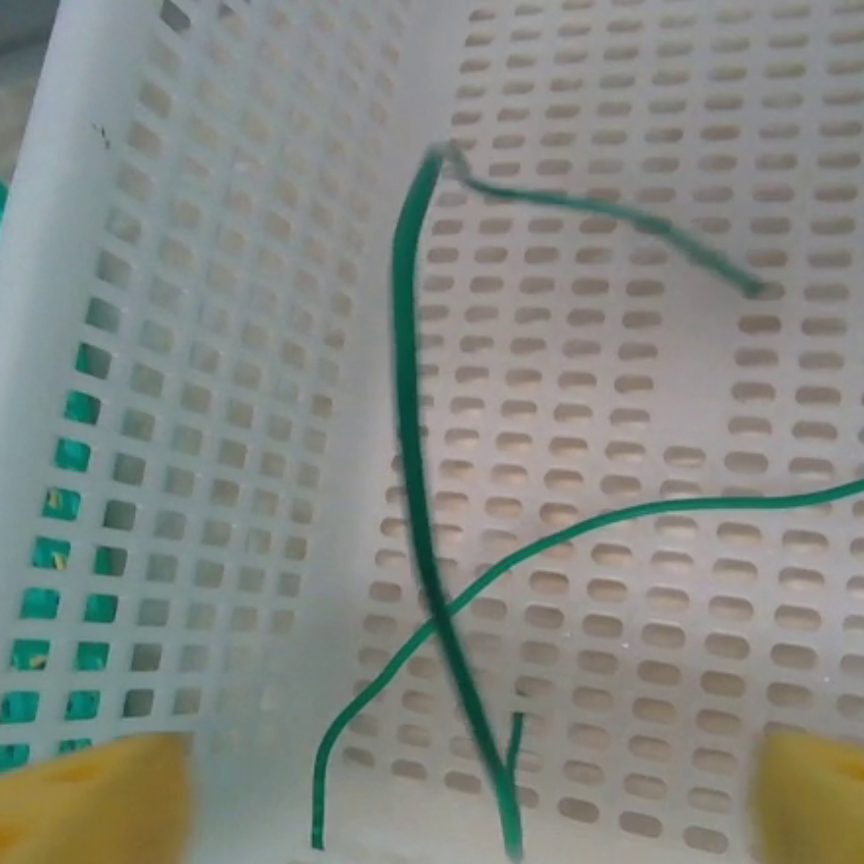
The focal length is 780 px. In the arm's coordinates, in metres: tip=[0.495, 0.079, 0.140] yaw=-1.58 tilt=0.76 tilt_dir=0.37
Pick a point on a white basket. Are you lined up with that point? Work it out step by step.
White basket: at (173, 393)
Going straight down, the gripper lands at: (620, 717)
Gap right in the picture: about -0.089 m
Gap up in the picture: about 0.076 m
Picture right, in the arm's axes = (cos(yaw), sin(yaw)) = (cos(-1.58), sin(-1.58)) = (-0.009, -1.000)
Picture up, in the arm's axes = (-sin(yaw), cos(yaw)) = (1.000, -0.009)
Move = gap right * picture right + gap up * picture up = -0.089 * (-0.009, -1.000) + 0.076 * (1.000, -0.009) = (0.077, 0.088) m
New position = tip + move = (0.495, 0.079) + (0.077, 0.088) = (0.572, 0.167) m
Distance to move = sqrt(0.077^2 + 0.088^2) = 0.117 m
Lined up (within 0.02 m)? 0.117 >= 0.02, so no
